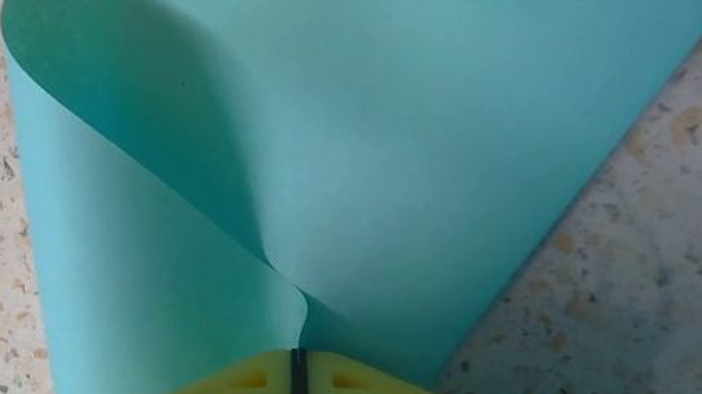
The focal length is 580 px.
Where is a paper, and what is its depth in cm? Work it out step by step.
Position in the image: (409, 150)
Opposite edges: (24, 179), (672, 73)
Size in pixels = sqrt((672 - 24)^2 + (179 - 73)^2) = 657 px
True size: about 10.9 cm
Distance = focal length * true size / size in pixels = 580 * 10.9 / 657 = 9.6 cm
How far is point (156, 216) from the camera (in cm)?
10.1
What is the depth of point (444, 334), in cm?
8.9
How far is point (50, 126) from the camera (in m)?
0.105
